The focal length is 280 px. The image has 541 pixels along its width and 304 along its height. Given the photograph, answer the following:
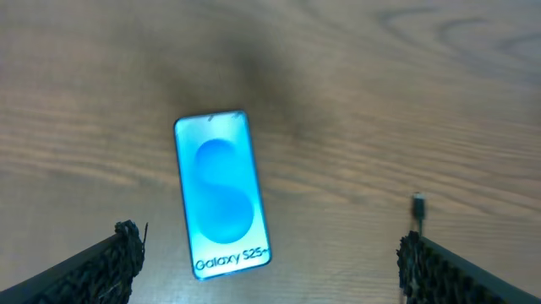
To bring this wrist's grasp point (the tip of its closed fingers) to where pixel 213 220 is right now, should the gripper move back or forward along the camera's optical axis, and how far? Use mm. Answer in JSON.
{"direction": "forward", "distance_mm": 166}

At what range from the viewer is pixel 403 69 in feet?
1.157

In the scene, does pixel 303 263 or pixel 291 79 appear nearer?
pixel 303 263

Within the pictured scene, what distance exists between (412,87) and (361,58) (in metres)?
0.075

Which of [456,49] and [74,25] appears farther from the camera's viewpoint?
[456,49]

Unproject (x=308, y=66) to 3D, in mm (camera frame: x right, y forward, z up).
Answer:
(43, 327, 103)

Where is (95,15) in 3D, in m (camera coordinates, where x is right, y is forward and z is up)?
(-0.189, 0.291, 0.147)

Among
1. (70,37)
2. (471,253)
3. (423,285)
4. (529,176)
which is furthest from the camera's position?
(529,176)

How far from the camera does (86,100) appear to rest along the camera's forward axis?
271 millimetres

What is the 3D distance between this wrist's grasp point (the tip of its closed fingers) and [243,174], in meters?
0.183

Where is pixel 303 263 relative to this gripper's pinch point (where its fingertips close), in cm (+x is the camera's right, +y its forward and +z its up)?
(3.2, 18.3, -7.9)

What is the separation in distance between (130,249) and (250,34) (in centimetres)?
28.6

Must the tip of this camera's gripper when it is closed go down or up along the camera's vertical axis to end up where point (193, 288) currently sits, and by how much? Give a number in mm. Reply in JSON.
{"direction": "down", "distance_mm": 93}

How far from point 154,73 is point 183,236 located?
171mm

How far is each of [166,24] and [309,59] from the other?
0.549 feet

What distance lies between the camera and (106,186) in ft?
0.848

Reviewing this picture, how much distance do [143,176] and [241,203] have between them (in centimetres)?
9.9

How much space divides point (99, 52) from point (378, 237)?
0.356 meters

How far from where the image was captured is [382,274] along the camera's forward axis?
0.954ft

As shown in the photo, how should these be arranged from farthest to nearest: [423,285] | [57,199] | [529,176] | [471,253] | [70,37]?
[529,176] → [471,253] → [70,37] → [57,199] → [423,285]

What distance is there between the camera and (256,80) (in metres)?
0.310

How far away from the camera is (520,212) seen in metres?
0.341

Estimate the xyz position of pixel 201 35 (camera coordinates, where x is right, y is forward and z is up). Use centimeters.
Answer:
(-8.0, 30.9, 13.3)

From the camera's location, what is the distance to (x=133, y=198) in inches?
10.27

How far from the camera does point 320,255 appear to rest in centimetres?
28.3

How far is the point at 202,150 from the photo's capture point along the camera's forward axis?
0.896 feet
